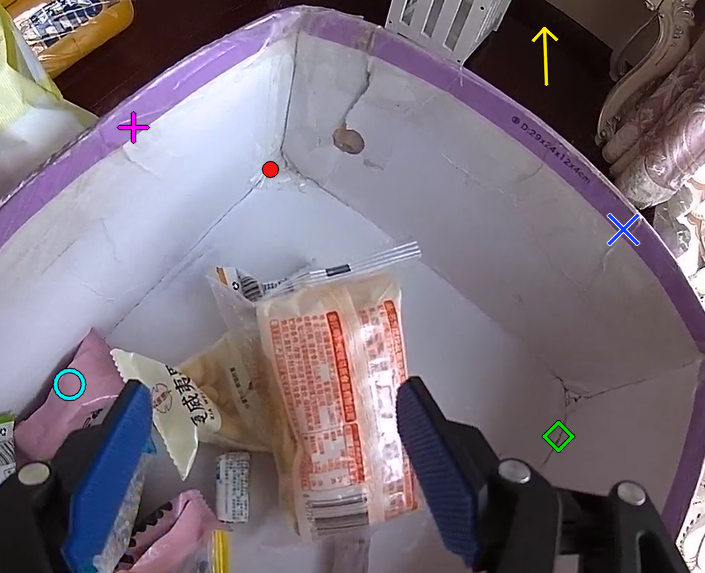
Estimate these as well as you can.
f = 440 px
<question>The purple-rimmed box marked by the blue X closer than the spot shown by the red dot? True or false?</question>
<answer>True.</answer>
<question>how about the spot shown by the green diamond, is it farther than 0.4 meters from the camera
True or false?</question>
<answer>False.</answer>
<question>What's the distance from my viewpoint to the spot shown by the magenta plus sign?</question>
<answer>The spot shown by the magenta plus sign sits about 0.126 meters away.</answer>
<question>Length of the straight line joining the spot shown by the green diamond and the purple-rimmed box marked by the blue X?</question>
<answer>0.133 meters or so.</answer>
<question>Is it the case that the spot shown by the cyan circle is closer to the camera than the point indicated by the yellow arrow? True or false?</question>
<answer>True.</answer>
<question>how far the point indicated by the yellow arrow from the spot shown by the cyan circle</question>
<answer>About 1.626 meters, straight-line.</answer>
